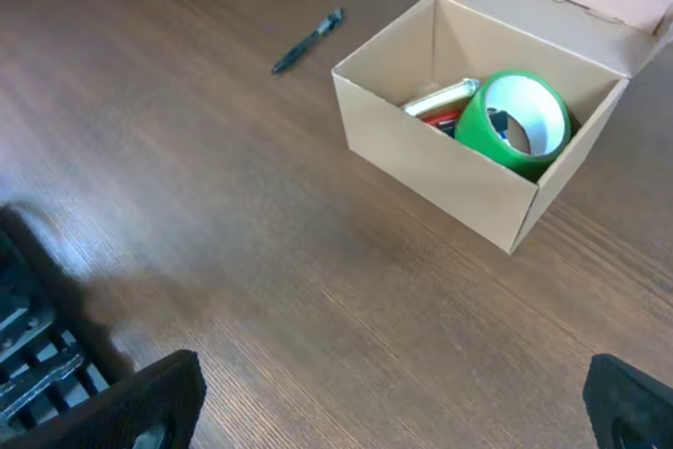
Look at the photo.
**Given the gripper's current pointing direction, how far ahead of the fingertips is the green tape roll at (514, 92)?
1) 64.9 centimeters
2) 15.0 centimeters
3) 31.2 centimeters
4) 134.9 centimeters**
3

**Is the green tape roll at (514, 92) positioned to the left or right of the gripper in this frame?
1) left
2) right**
2

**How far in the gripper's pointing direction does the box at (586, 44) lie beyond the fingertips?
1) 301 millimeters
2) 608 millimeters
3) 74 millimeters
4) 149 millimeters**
1

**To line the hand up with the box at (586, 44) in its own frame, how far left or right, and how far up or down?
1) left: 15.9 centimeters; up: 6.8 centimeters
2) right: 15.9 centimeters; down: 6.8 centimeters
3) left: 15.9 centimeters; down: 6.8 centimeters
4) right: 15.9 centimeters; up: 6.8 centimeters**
4

